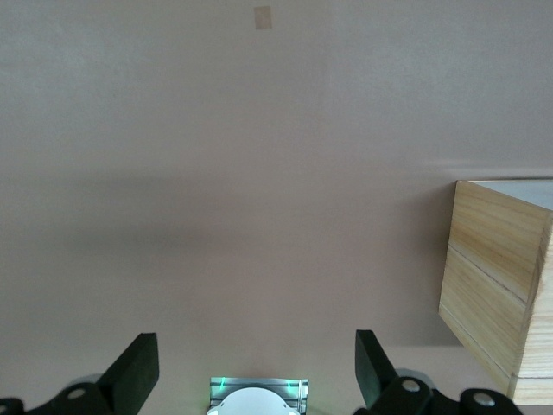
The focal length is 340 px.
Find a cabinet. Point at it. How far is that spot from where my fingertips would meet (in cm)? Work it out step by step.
Where the fingertips would meet: at (258, 337), depth ≈ 16.4 cm
Cabinet: at (492, 277), depth ≈ 47.2 cm
Ahead = object depth - fingertip depth = 47.2 - 16.4 = 30.8 cm
Right of the fingertips ≈ 31.5 cm
Down from the fingertips ≈ 3.2 cm
Total distance = √(ahead² + right² + down²) = √(30.8² + 31.5² + 3.2²) = 44.2 cm
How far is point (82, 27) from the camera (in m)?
0.479
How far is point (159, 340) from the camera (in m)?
0.629
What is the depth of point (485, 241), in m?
0.490
